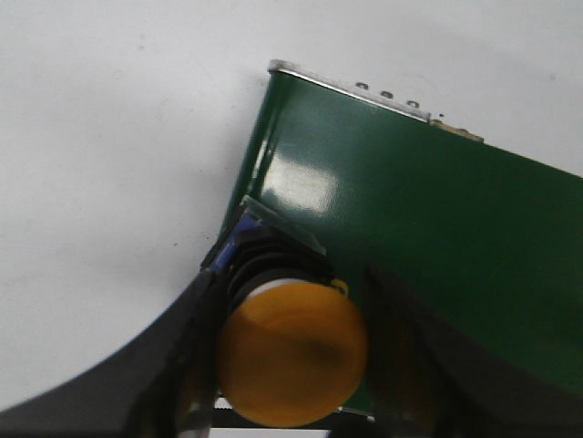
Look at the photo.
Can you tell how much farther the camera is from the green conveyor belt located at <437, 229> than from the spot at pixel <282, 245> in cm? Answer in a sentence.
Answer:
The green conveyor belt located at <437, 229> is 7.9 centimetres farther back.
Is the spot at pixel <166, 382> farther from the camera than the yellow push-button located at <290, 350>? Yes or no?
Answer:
no
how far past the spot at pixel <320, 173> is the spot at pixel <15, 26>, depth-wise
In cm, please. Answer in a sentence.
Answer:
The gap is 3.5 centimetres.
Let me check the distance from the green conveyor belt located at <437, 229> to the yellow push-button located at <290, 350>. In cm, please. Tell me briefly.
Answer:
Approximately 14.7 centimetres.
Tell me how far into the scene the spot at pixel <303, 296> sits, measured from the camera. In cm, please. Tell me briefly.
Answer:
10.5 centimetres or so.
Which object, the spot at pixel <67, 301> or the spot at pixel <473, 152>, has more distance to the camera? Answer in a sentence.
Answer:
I think the spot at pixel <67, 301>.
